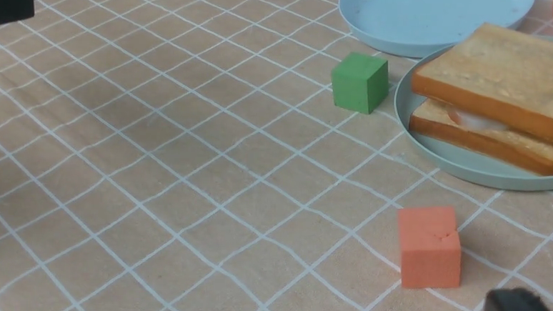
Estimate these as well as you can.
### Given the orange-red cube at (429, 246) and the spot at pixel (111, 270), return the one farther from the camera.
the spot at pixel (111, 270)

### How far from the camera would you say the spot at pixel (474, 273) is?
39.5 centimetres

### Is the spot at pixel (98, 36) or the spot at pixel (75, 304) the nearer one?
the spot at pixel (75, 304)

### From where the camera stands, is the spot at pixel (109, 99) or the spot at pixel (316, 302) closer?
the spot at pixel (316, 302)

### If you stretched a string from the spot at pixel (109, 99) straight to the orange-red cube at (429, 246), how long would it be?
35.7 centimetres

